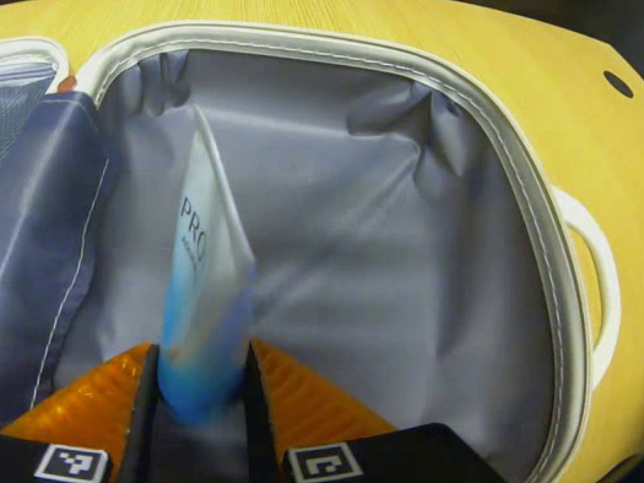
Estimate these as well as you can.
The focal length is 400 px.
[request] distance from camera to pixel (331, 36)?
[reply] 0.180 m
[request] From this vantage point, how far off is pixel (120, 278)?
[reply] 0.152 m
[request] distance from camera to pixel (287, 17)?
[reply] 0.304 m
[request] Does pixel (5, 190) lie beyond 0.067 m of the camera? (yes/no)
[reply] Yes
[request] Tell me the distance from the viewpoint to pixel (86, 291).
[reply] 0.128 m
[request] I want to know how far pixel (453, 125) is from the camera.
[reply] 0.195 m
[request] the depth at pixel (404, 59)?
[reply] 0.186 m
